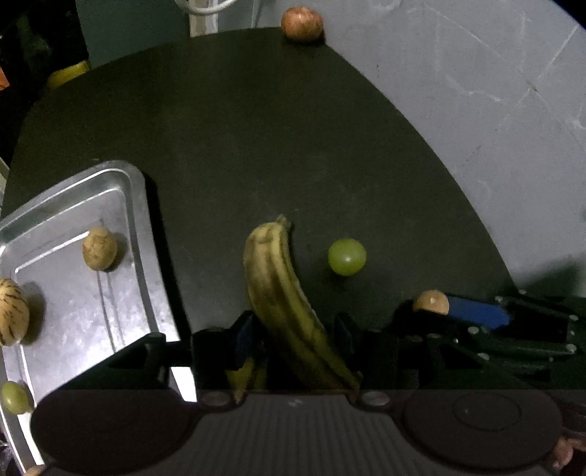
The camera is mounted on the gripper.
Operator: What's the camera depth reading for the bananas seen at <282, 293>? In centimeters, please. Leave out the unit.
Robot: 15.0
